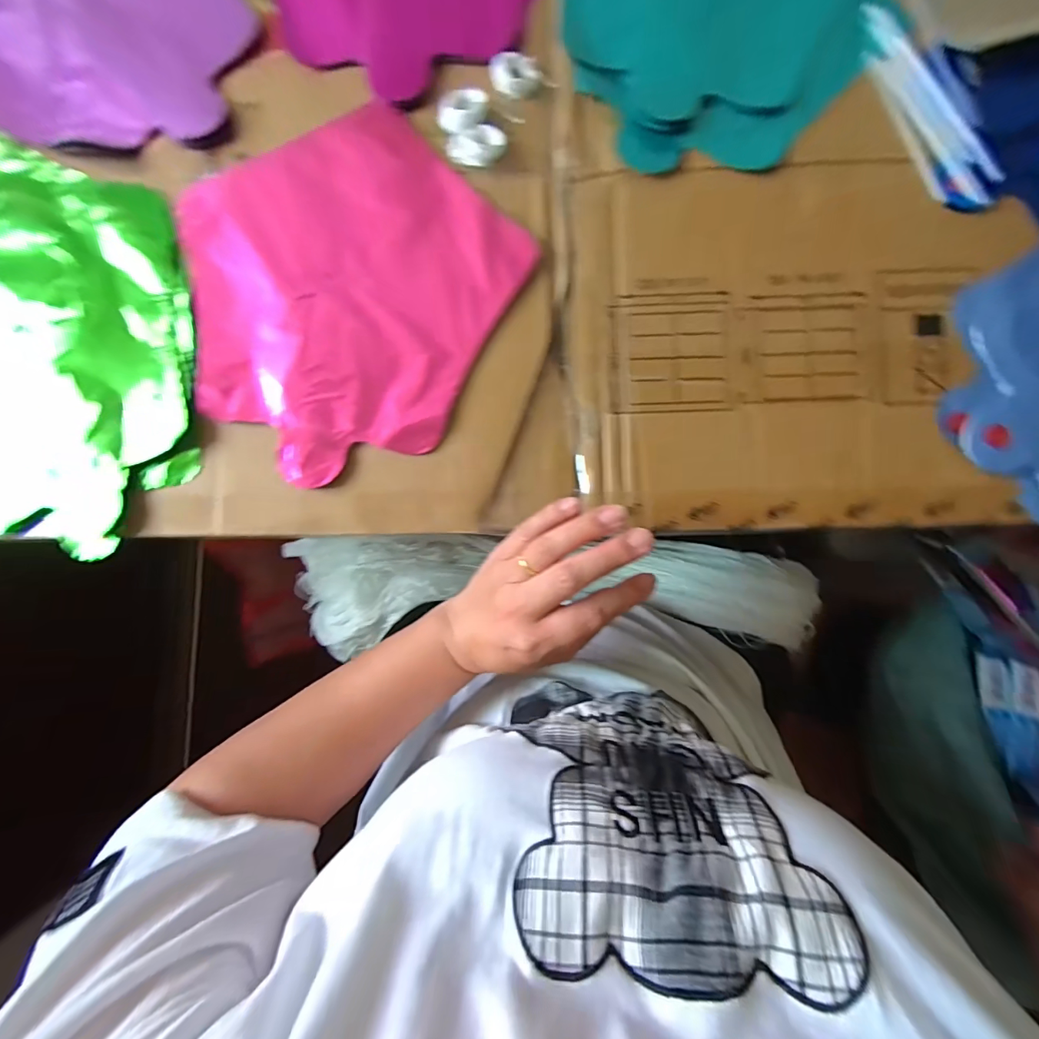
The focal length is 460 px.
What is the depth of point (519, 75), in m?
0.310
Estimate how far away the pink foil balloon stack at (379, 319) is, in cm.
31.4
